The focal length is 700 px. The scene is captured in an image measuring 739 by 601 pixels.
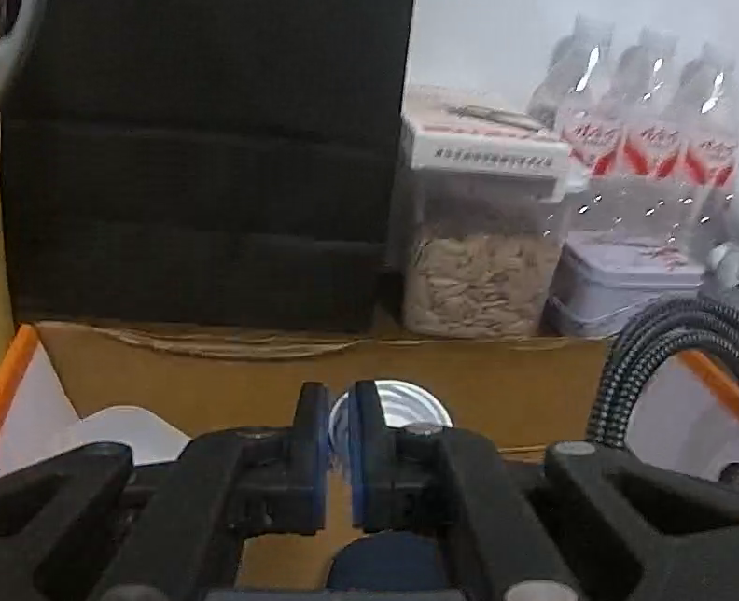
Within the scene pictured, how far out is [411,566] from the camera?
0.794 feet

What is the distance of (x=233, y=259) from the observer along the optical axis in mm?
438

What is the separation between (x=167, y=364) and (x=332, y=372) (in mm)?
76

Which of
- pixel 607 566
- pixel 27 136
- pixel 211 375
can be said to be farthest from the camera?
pixel 27 136

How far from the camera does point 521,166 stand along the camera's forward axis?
0.39m

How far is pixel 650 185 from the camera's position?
1.740 ft

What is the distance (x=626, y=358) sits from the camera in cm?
17.5

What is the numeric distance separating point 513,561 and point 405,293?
0.40 metres

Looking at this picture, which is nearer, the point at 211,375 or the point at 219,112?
the point at 211,375

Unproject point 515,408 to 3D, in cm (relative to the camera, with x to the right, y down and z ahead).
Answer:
(7.5, 5.6, 35.3)

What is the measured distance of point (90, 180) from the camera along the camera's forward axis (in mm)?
408

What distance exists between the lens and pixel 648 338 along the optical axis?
17.7 cm

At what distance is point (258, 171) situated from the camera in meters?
0.42

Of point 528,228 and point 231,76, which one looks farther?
point 528,228

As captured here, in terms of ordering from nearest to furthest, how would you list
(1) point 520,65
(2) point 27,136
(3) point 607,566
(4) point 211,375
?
(3) point 607,566
(4) point 211,375
(2) point 27,136
(1) point 520,65

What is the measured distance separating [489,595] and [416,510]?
0.04m

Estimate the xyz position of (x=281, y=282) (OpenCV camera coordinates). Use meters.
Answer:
(-0.057, -0.011, 0.446)

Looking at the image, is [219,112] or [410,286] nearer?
[219,112]

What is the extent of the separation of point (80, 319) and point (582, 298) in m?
0.34

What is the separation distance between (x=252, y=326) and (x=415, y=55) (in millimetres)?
241

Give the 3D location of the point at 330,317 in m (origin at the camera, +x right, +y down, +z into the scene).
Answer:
(-0.025, 0.011, 0.458)

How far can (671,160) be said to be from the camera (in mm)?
524

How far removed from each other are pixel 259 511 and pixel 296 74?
34.4 centimetres
